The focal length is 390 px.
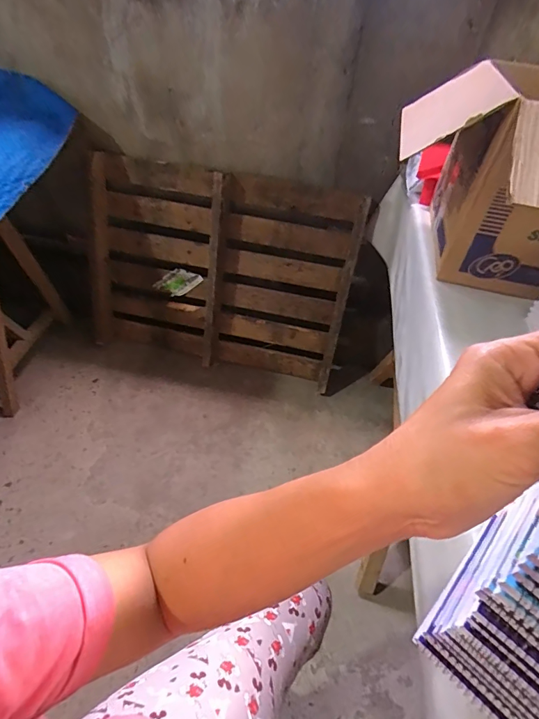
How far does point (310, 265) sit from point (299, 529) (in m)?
1.250

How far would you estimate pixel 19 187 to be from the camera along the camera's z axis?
0.969 metres

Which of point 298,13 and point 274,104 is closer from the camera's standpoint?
point 298,13

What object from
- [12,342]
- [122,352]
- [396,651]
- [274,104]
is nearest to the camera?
[396,651]

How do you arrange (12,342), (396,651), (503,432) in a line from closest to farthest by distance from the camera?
(503,432) < (396,651) < (12,342)

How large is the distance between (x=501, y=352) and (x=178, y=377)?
5.083 feet

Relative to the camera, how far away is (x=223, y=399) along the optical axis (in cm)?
150.1

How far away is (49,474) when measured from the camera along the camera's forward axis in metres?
1.226

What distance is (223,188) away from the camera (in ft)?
4.142

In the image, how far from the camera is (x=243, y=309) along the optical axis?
1.506 meters

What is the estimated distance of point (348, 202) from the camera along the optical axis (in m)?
1.261

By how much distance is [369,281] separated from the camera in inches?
53.46

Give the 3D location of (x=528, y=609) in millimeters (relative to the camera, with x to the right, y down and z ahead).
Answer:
(157, 152, 235)

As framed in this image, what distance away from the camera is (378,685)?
0.934m

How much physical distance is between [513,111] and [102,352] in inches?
59.93

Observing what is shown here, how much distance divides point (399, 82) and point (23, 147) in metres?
1.006

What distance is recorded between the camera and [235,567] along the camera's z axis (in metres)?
0.226

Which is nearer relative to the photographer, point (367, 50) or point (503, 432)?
point (503, 432)

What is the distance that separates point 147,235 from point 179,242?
0.396 ft

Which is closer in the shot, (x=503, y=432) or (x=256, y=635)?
(x=503, y=432)

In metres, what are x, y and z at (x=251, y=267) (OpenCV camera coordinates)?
(-0.067, -0.333, 1.414)

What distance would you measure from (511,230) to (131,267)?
1.286 meters

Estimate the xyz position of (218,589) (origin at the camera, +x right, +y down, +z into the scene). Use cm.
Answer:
(-3.1, 13.8, 23.4)
